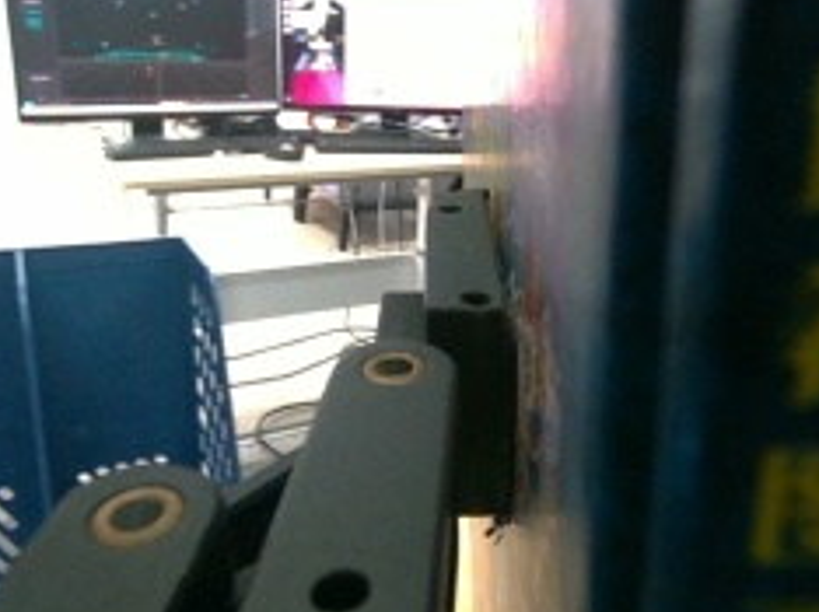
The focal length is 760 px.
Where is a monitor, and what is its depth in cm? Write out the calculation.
Location: (145, 33)
Edges: (11, 31), (279, 56)
Size in pixels = sqrt((279 - 11)^2 + (56 - 31)^2) = 269 px
Physical size: about 60.6 cm
Distance = focal length * physical size / size in pixels = 760 * 60.6 / 269 = 171.2 cm
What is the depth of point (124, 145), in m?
1.679
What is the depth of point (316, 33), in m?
1.987
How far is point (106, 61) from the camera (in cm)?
168.3
